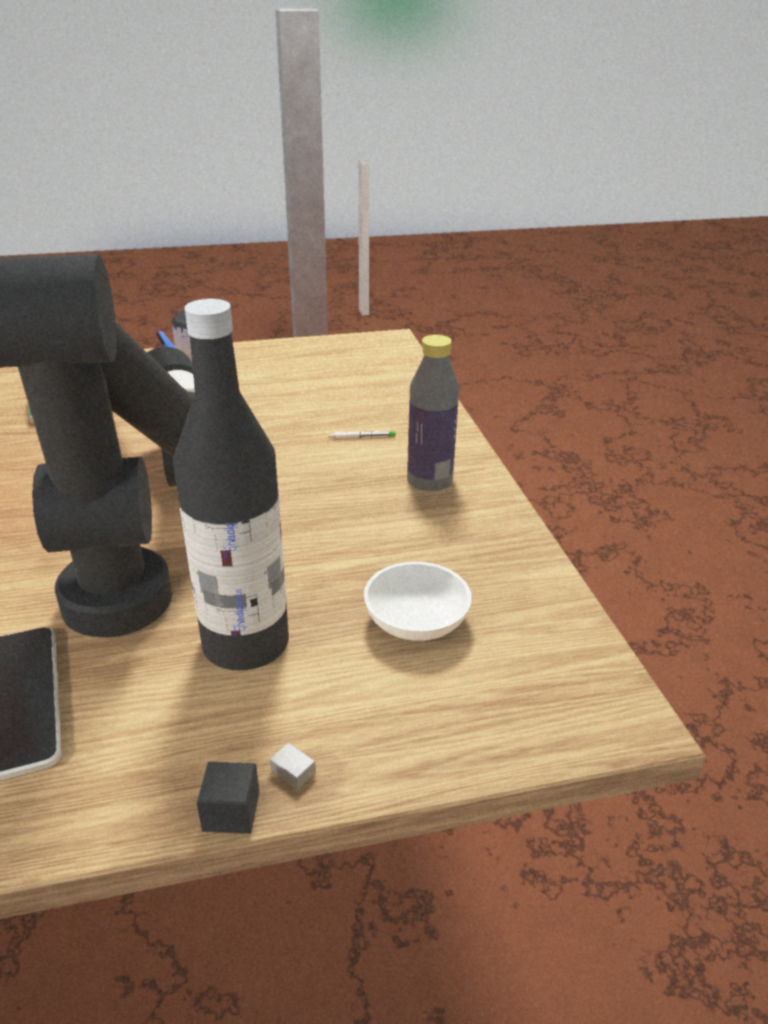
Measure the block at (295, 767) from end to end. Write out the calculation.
Actual size ~ 3.0 cm
Endpoints: (276, 753), (308, 777)
Size in the image = sqrt((308 - 276)**2 + (777 - 753)**2) = 40 px
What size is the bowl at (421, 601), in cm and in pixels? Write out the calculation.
Actual size ~ 9.4 cm
Endpoints: (365, 601), (470, 601)
Size in the image = 470 - 365 = 105 px
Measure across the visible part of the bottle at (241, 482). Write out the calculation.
Actual size ~ 7.4 cm
Endpoints: (177, 488), (277, 480)
Size in the image = sqrt((277 - 177)**2 + (488 - 480)**2) = 100 px
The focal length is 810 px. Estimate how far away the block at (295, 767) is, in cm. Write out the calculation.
Distance = focal length * actual size / size in the image = 810 * 3.0 / 40 = 60.8 cm
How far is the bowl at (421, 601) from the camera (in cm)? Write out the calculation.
Distance = focal length * actual size / size in the image = 810 * 9.4 / 105 = 72.5 cm
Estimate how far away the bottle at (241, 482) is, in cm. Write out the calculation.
Distance = focal length * actual size / size in the image = 810 * 7.4 / 100 = 59.9 cm
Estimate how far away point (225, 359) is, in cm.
55.1
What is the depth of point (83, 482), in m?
0.636
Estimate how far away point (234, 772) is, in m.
0.550
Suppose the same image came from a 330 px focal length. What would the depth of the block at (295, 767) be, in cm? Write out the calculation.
Distance = focal length * actual size / size in the image = 330 * 3.0 / 40 = 24.8 cm
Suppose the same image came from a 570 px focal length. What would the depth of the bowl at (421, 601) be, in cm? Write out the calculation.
Distance = focal length * actual size / size in the image = 570 * 9.4 / 105 = 51.0 cm
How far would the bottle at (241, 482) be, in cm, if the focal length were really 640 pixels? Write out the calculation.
Distance = focal length * actual size / size in the image = 640 * 7.4 / 100 = 47.4 cm
